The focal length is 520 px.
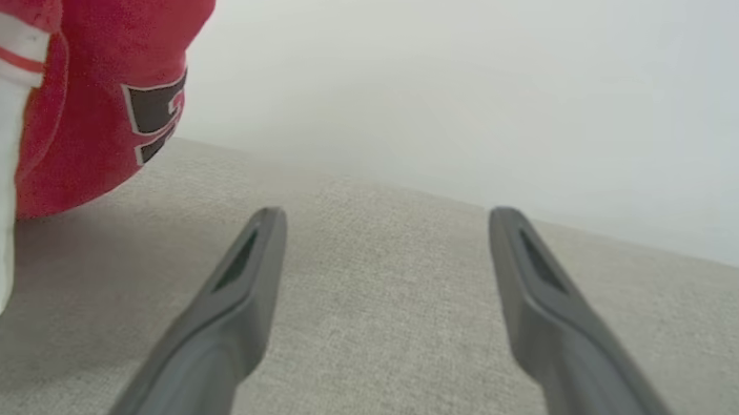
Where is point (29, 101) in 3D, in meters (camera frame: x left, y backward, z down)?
(0.119, -0.179, -0.037)

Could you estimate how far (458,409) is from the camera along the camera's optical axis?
238 mm

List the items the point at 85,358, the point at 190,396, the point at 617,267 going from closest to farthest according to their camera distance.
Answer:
1. the point at 190,396
2. the point at 85,358
3. the point at 617,267

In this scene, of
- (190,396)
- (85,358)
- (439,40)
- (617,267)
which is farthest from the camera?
(439,40)

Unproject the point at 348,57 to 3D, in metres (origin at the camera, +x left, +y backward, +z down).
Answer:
(0.025, -0.598, -0.177)

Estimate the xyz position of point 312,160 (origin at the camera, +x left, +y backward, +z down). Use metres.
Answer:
(0.074, -0.671, -0.063)

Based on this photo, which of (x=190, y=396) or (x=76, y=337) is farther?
(x=76, y=337)

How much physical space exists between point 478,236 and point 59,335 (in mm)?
268

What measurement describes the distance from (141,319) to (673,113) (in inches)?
20.59

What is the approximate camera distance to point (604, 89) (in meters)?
0.529

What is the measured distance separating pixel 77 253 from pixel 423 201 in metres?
0.253

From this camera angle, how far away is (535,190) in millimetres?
597

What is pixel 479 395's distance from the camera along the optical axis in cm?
24.6

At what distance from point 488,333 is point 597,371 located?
0.723 ft

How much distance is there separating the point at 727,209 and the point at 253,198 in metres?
0.499

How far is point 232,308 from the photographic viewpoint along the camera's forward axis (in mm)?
84

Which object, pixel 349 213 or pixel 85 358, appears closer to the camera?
pixel 85 358

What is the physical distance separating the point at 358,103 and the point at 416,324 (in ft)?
1.270

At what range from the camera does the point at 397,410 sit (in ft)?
0.772

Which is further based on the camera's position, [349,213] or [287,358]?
[349,213]

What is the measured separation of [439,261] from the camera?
0.341m

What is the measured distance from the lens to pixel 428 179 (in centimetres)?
63.1

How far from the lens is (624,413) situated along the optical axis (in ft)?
0.212
